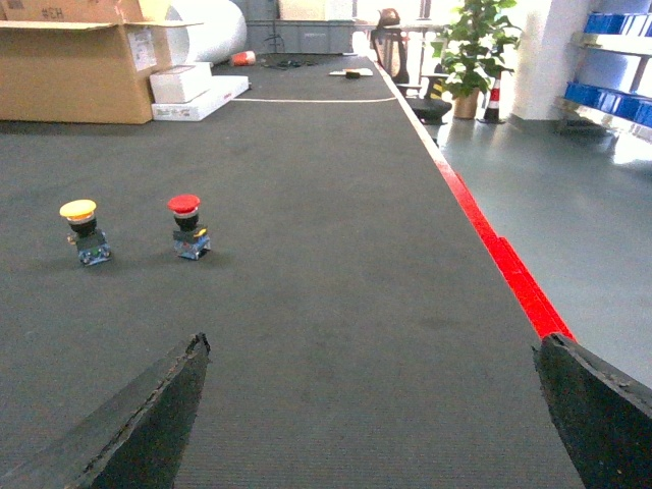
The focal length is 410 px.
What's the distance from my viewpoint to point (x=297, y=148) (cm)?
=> 98.1 cm.
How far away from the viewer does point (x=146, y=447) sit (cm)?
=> 7.4 cm.
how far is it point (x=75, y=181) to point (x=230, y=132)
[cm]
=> 41.8 cm.
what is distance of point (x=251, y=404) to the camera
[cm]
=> 34.6 cm.
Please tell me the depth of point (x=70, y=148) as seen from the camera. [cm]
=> 95.9 cm.
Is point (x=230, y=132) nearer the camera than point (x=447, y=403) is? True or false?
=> False.
